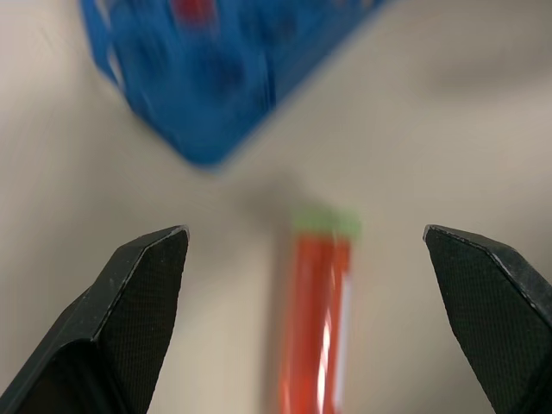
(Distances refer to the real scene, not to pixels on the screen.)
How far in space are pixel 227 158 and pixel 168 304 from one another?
0.119m

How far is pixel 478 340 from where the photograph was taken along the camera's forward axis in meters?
0.076

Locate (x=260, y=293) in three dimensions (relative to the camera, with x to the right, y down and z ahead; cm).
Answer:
(-0.7, 4.2, 16.7)

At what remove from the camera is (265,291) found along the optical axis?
0.168 m

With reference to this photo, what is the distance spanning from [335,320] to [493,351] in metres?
0.087

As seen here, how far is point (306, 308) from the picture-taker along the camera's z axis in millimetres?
153

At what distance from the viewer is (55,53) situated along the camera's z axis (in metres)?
0.204

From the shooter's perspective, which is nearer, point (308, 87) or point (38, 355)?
point (38, 355)

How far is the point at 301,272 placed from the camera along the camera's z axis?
15.6 centimetres

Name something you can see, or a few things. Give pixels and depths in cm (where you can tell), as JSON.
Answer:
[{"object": "rack", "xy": [216, 78]}, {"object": "tube", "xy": [316, 319], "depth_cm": 15.2}]

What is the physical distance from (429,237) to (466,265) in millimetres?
17

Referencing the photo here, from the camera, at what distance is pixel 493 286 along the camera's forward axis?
70mm

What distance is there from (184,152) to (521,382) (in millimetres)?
167

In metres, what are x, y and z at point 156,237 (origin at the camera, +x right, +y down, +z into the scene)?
(-0.029, 0.007, 0.082)

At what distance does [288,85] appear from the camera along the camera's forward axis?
19.1 cm

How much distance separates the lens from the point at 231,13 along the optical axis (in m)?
0.165

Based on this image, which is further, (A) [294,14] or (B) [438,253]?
(A) [294,14]

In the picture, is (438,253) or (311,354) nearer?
(438,253)
